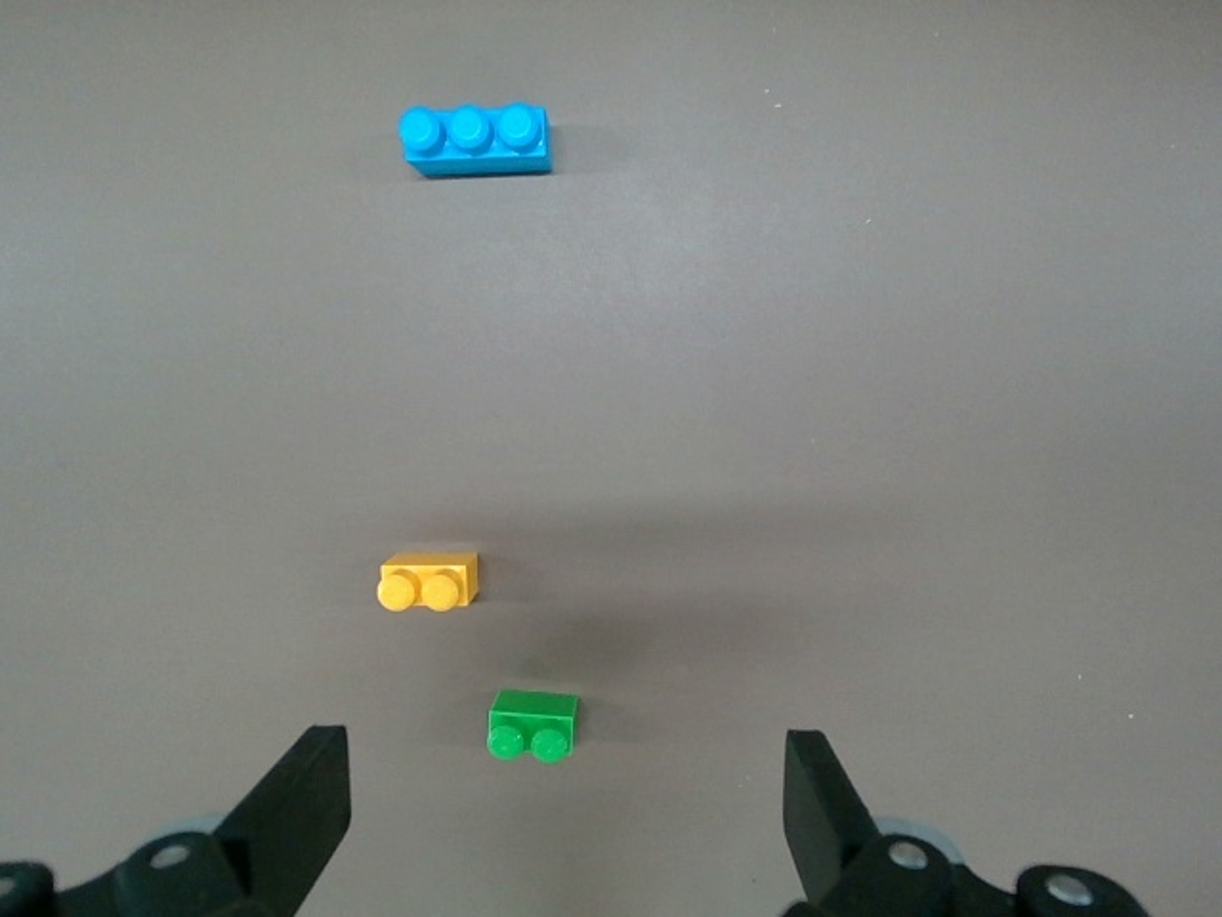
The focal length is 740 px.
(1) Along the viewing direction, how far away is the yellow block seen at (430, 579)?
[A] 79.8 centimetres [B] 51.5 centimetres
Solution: [B]
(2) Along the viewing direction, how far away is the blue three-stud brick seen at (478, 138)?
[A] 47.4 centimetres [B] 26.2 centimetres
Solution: [A]
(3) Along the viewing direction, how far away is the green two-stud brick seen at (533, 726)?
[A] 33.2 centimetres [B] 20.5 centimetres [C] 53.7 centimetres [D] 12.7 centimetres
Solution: [C]
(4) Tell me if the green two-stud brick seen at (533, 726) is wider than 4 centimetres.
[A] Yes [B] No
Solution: [A]
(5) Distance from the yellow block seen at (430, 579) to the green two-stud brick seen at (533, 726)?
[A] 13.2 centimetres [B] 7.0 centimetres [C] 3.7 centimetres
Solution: [A]
